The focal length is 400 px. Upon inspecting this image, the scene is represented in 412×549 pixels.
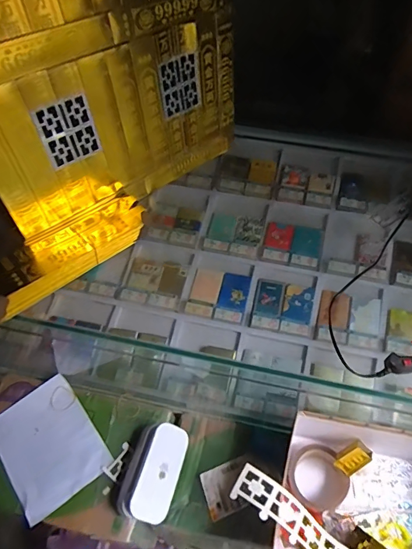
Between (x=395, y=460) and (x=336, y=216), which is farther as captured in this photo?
(x=336, y=216)

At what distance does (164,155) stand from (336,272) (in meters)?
0.405

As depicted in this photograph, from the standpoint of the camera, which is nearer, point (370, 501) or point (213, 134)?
point (370, 501)

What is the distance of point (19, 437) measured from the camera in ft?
2.540

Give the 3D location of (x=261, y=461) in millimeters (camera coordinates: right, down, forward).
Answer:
(99, 319, 691)

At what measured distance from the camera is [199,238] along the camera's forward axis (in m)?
0.855

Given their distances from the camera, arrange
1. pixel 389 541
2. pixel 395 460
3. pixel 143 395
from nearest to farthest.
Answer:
pixel 389 541, pixel 395 460, pixel 143 395

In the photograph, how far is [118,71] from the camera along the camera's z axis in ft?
1.972

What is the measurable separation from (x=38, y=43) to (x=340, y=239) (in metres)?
0.609

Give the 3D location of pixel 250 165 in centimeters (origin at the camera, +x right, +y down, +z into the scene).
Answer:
(10.2, -24.4, 88.0)

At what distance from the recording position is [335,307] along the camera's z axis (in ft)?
2.510

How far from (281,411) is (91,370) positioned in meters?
0.381

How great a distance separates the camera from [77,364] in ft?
2.732

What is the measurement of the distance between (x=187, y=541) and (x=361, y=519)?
0.282m

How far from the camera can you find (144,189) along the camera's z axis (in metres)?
0.797

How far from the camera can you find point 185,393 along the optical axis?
2.531 ft

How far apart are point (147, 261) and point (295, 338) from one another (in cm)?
34.3

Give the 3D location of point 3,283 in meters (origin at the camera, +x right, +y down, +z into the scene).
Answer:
(-0.303, 0.012, 0.649)

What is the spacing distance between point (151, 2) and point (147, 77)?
105 mm

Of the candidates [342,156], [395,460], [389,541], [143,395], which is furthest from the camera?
[342,156]

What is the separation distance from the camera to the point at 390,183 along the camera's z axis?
0.818 m

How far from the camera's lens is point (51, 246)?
688mm
